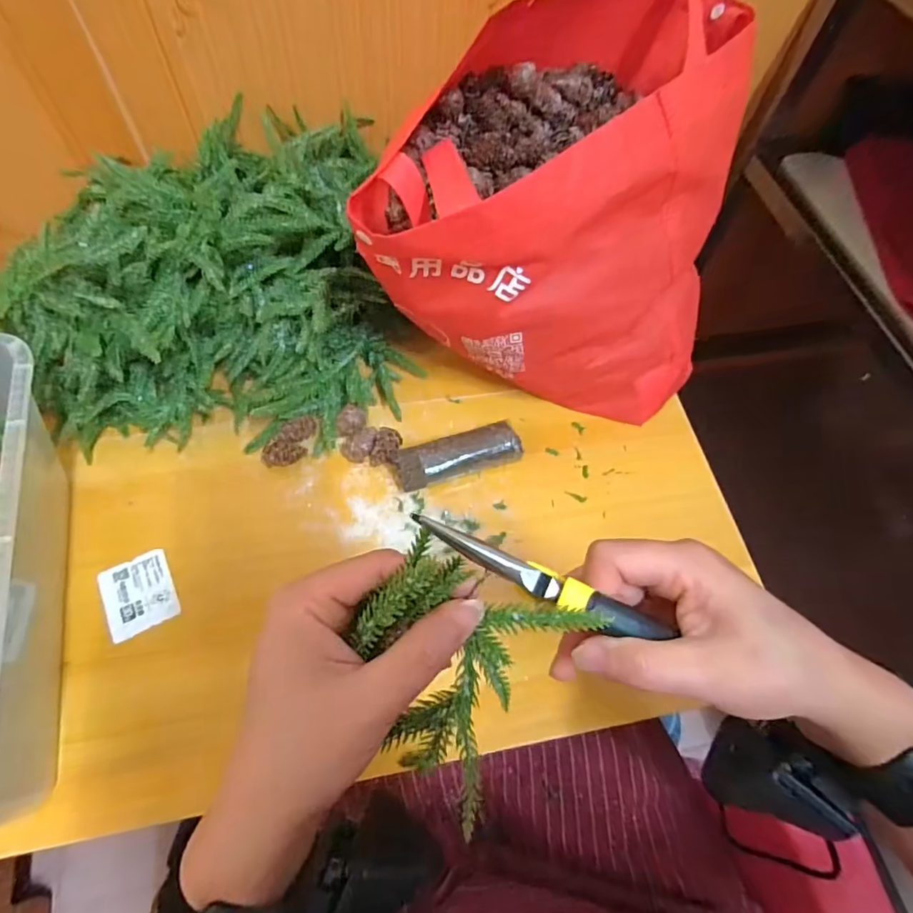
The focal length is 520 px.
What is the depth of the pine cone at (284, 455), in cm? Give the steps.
Edge pixels: (261, 453), (307, 453)
Real size ≈ 4.0 cm
Size in the image = 307 − 261 = 46 px
Depth = focal length × real size ÷ size in the image = 520 × 4.0 ÷ 46 = 45.2 cm
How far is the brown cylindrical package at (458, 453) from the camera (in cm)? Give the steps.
Edge pixels: (394, 475), (517, 434)
Real size ≈ 11.2 cm
Size in the image = √((517 − 394)² + (475 − 434)²) = 130 px
Depth = focal length × real size ÷ size in the image = 520 × 11.2 ÷ 130 = 44.8 cm
